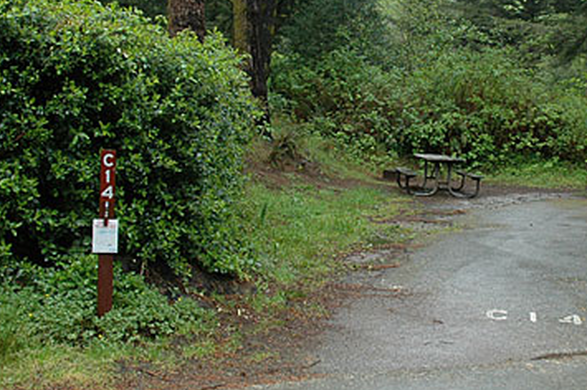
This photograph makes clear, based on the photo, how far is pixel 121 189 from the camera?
6.09 m

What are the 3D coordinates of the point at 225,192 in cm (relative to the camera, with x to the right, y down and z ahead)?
(-63, -3, 687)

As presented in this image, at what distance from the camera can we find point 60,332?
17.4ft

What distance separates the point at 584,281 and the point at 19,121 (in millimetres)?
5729

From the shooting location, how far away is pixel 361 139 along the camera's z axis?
19.8 metres

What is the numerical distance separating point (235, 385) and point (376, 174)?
530 inches

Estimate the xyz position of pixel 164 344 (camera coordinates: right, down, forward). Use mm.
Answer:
(-934, 1097, 5454)

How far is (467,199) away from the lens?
49.2ft

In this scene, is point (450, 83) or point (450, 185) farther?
point (450, 83)

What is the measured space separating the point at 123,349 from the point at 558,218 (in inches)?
353

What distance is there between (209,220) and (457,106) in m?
15.2

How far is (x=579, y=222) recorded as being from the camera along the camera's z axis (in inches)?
455

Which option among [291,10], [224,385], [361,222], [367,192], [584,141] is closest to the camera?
[224,385]

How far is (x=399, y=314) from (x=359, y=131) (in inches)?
560

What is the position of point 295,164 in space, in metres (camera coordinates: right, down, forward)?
(0.06, -0.67, 15.30)

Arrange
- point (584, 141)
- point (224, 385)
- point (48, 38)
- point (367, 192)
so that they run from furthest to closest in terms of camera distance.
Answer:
point (584, 141), point (367, 192), point (48, 38), point (224, 385)

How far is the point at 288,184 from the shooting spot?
13.5m

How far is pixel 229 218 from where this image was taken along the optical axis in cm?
754

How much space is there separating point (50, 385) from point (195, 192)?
2.24m

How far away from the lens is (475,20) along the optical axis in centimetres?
3450

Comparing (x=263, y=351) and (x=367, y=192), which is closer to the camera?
(x=263, y=351)

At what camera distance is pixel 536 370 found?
4844 mm

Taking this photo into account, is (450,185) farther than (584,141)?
No
